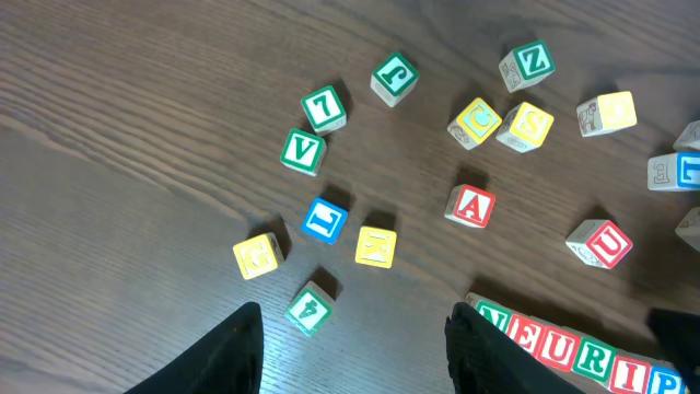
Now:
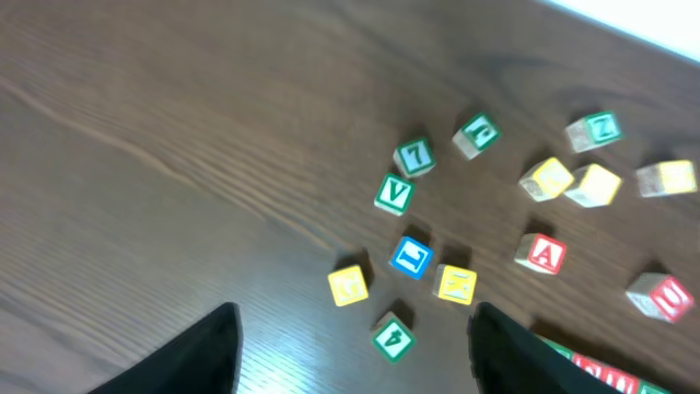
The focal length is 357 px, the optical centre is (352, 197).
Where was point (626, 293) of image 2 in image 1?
[565, 243]
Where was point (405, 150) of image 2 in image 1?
[310, 101]
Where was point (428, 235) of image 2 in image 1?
[347, 195]
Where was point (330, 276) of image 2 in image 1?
[235, 247]
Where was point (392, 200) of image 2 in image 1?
[298, 159]
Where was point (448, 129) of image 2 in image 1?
[366, 74]
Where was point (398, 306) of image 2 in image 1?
[319, 274]
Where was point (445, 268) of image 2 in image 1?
[361, 230]
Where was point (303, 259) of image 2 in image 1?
[212, 231]
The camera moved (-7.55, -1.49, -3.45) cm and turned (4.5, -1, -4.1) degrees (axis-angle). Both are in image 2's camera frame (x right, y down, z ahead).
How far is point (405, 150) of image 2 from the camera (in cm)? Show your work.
Same point in image 1: (310, 101)
Lens distortion: small
Without the rotation = (310, 101) rotated by (-4.5, 1, 4.1) degrees = (323, 128)
Parallax in x = 323 − 405 = -82 px
Pixels from centre = 323 − 352 = -29 px
Depth = (focal length × move right − pixels from centre × move ahead) ÷ parallax = (357 × (-7.55) − (-29) × (-3.45)) ÷ (-82) = (-2695.35 − 100.05) ÷ (-82) = -2795.4 ÷ (-82) = 34.1 cm
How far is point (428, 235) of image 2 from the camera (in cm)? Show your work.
Same point in image 1: (347, 195)
Lens distortion: small
Without the rotation = (347, 195) rotated by (-4.5, 1, 4.1) degrees = (352, 223)
Parallax in x = 352 − 428 = -76 px
Pixels from centre = 352 − 352 = 0 px
Depth = (focal length × move right − pixels from centre × move ahead) ÷ parallax = (357 × (-7.55) − 0 × (-3.45)) ÷ (-76) = (-2695.35 − 0) ÷ (-76) = -2695.35 ÷ (-76) = 35.5 cm
